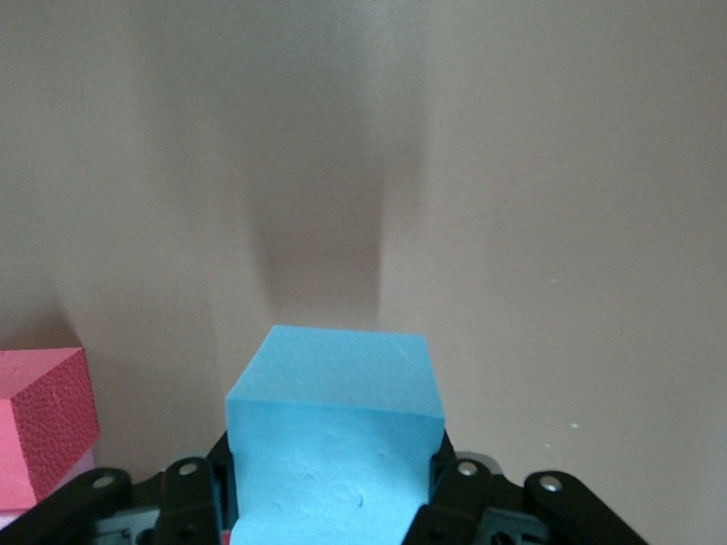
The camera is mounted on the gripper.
Q1. Would you say the red block located at column 40, row 436 is behind the held block located at column 332, row 426, depth-wise, from the camera's view?
A1. Yes.

Q2. Of point column 351, row 419 and point column 111, row 244, which one is farther from the camera?
A2. Point column 111, row 244.

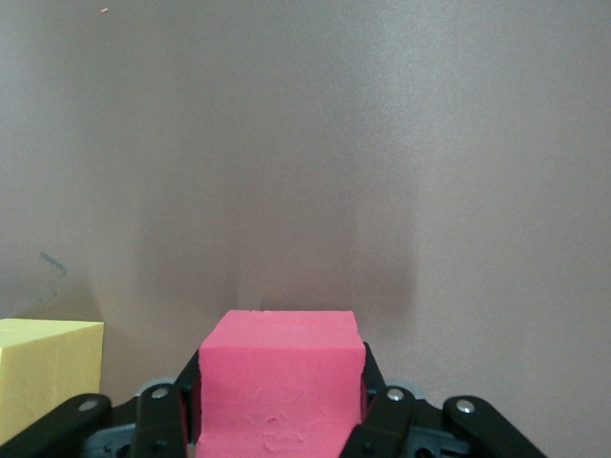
Q3. Would you say the yellow cube located at column 48, row 377 is behind the red block located at column 278, row 387, depth-wise, from the camera's view?
A3. Yes.

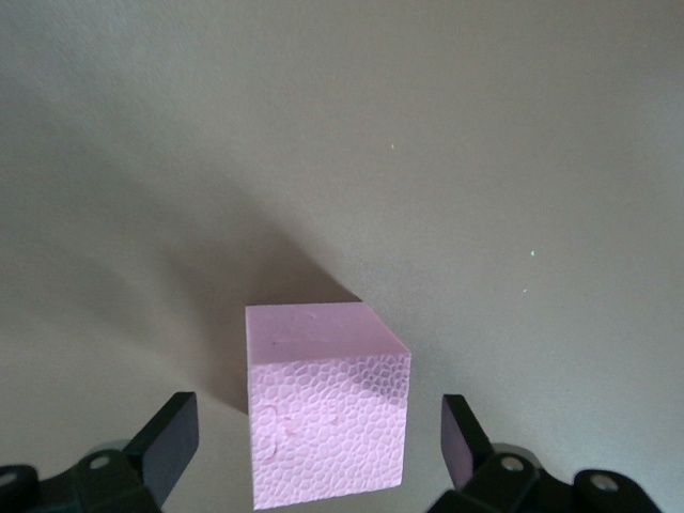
Q4. Would you say the pink cube located at column 327, row 401 is behind point column 556, row 232, depth-wise, from the camera's view?
A4. No.

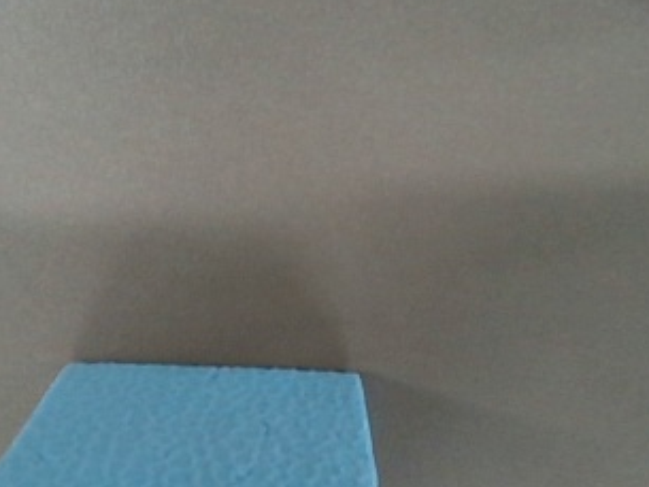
Q5. Would you say point column 422, row 477 is behind point column 73, row 430, depth-wise, from the camera's view?
A5. Yes.

